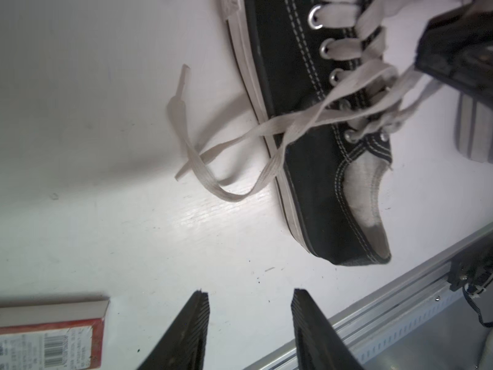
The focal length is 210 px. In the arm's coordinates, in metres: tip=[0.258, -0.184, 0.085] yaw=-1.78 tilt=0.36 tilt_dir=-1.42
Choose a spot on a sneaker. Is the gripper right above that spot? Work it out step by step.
Sneaker: at (308, 49)
Going straight down, the gripper lands at: (219, 217)
Offset right in the image ≈ 0.050 m
Offset up in the image ≈ 0.106 m
Image right, in the arm's axes = (cos(yaw), sin(yaw)) = (cos(-1.78), sin(-1.78)) = (-0.208, -0.978)
Image up, in the arm's axes = (-sin(yaw), cos(yaw)) = (0.978, -0.208)
Move = offset right × image right + offset up × image up = 0.050 × (-0.208, -0.978) + 0.106 × (0.978, -0.208) = (0.093, -0.071) m
New position = tip + move = (0.258, -0.184) + (0.093, -0.071) = (0.351, -0.255) m
Distance to move = √(0.093² + (-0.071)²) = 0.117 m
Lined up (within 0.02 m)? 0.117 ≥ 0.02, so no
